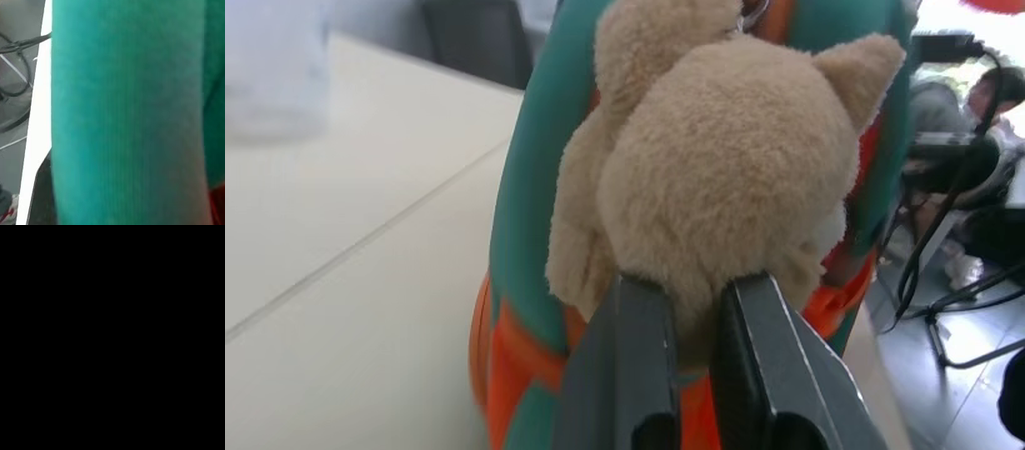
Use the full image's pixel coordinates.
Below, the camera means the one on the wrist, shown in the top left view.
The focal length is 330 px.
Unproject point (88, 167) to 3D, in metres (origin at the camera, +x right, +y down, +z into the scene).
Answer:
(-0.004, 0.008, 0.052)

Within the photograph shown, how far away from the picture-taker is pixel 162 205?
5.2 cm

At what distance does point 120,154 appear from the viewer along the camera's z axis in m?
0.050

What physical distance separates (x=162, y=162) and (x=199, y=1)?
0.026m

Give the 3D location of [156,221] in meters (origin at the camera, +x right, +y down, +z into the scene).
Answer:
(0.007, 0.017, 0.053)

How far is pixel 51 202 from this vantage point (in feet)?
0.204

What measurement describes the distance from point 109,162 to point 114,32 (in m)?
0.020

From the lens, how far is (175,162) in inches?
2.02

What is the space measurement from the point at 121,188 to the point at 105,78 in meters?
0.017

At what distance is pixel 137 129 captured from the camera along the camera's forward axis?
0.050 metres

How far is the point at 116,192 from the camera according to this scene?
0.168 feet

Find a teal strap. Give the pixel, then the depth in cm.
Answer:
(131, 87), 5.0 cm

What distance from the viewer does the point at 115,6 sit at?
0.168 ft

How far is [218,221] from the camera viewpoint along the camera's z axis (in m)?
0.065
